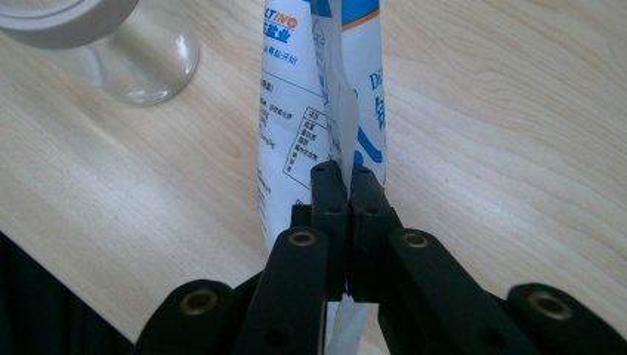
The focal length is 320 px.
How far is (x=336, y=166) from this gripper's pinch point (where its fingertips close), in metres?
0.01

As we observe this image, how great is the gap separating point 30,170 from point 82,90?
64 millimetres

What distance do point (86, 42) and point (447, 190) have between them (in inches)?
8.59

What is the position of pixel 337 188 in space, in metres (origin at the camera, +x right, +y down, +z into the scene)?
(0.007, 0.003, 0.095)

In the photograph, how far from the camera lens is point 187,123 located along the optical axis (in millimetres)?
221

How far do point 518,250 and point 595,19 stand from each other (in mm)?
180

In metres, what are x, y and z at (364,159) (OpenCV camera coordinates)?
(0.020, -0.007, 0.127)

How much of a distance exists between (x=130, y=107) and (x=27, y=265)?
0.14m

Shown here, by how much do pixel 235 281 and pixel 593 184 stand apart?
0.25 metres

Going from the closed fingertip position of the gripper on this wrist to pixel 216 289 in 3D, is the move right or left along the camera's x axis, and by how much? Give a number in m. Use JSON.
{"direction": "left", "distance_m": 0.027}

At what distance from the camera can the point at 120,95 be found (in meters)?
0.22

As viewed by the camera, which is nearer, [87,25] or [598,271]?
[87,25]

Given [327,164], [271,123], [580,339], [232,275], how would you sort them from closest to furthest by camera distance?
[580,339] → [327,164] → [271,123] → [232,275]

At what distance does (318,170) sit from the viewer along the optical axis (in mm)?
114

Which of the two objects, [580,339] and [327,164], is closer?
[580,339]

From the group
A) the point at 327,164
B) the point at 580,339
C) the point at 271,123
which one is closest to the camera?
the point at 580,339

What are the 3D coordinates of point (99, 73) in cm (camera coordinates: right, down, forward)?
(-15.1, -7.4, 22.5)

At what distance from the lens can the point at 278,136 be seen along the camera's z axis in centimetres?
14.6

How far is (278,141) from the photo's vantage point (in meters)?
0.15

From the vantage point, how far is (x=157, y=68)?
22.6 cm

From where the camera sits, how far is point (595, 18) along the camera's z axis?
235 mm

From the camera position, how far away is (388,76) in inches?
8.95

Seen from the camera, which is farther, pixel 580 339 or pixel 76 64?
pixel 76 64

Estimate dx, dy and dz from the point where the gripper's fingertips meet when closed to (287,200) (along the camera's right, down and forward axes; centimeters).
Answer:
(-2.1, 0.5, 4.4)

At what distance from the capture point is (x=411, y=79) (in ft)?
0.75

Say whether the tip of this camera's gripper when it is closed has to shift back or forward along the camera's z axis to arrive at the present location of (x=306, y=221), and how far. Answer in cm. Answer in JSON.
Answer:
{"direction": "back", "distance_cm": 2.1}

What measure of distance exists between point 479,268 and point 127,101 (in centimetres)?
26.4
